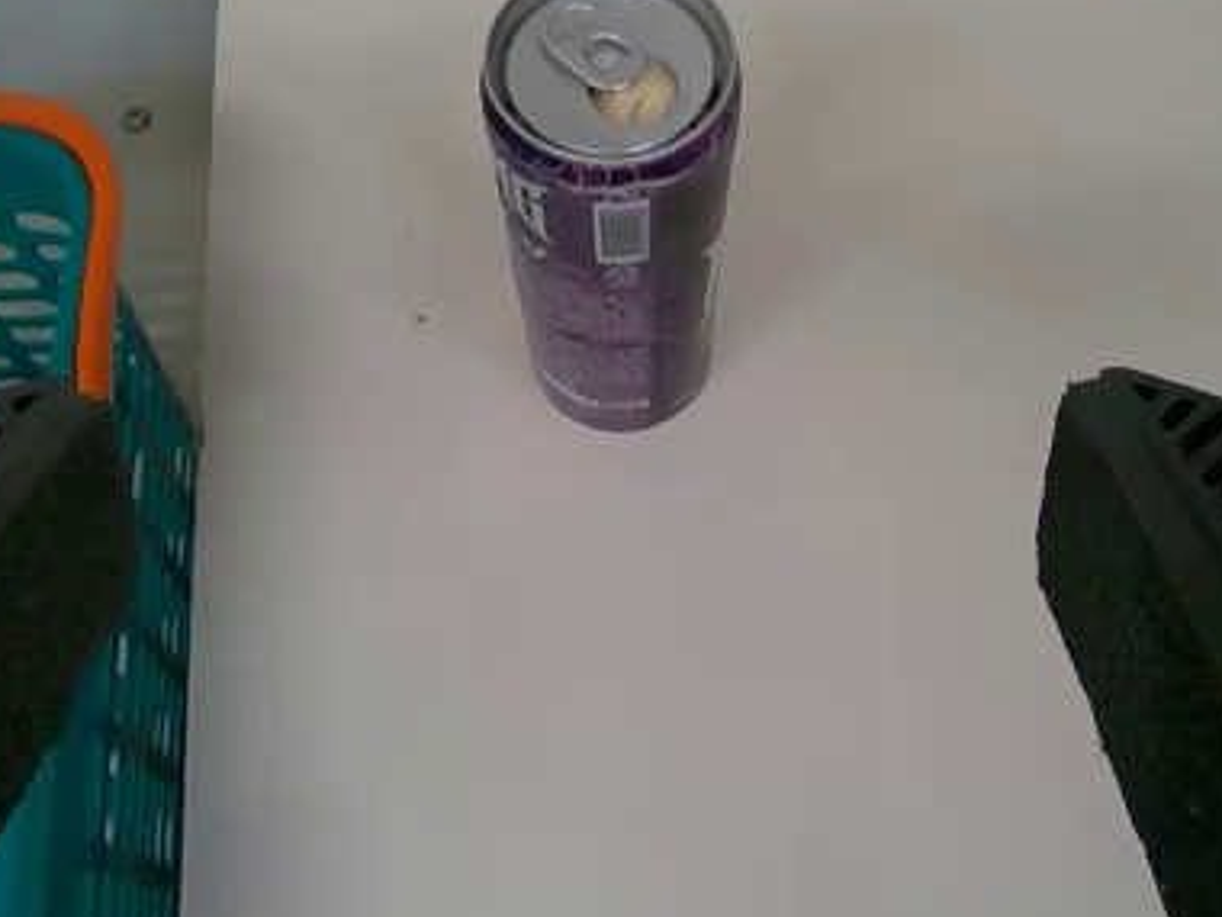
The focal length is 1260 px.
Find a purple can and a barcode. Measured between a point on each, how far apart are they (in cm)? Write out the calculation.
Purple can: pixel (615, 62), depth ~ 26.9 cm
Barcode: pixel (622, 220), depth ~ 27.6 cm
Difference across the image ~ 3.3 cm
Depth difference = 27.6 - 26.9 = 0.7 cm
Total distance = sqrt(difference across the image**2 + depth difference**2) = sqrt(3.3**2 + 0.7**2) = 3.4 cm
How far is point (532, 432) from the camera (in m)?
0.395
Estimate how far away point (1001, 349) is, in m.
0.412
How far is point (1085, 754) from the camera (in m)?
0.357
